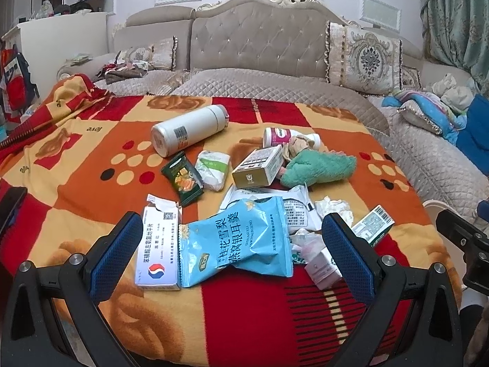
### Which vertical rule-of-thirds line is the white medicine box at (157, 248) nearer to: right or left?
left

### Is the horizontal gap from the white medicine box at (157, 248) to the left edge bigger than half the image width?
no

